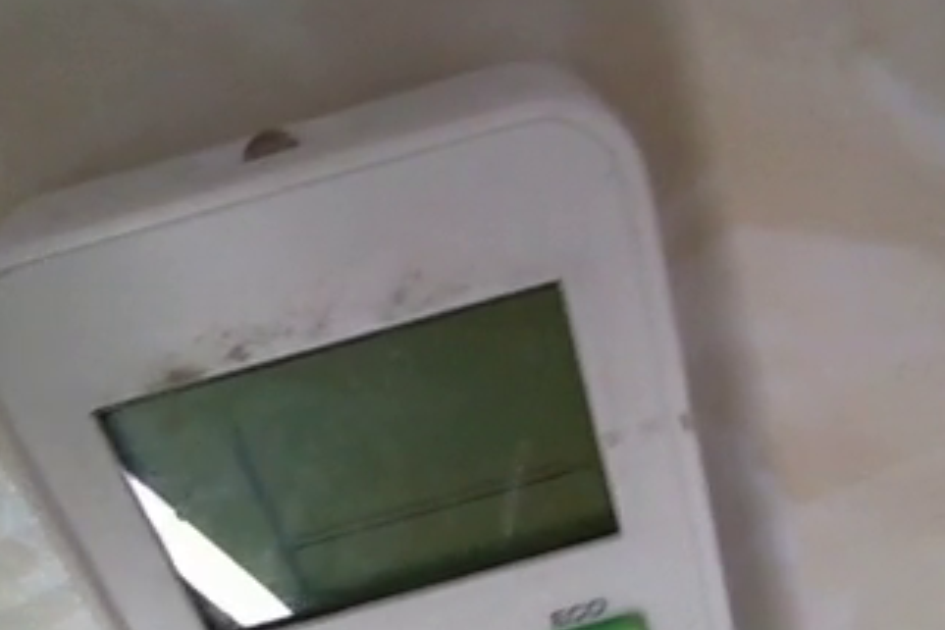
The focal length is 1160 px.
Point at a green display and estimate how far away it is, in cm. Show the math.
Pixel: (401, 460)
Edge pixels: (157, 527), (588, 407)
Span in pixels = √((588 - 157)² + (527 - 407)²) = 447 px
Actual span ≈ 3.8 cm
Depth = focal length × actual span / span in pixels = 1160 × 3.8 / 447 = 9.9 cm
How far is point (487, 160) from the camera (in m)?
0.086
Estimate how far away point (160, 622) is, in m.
0.102
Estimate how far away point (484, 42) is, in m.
0.096
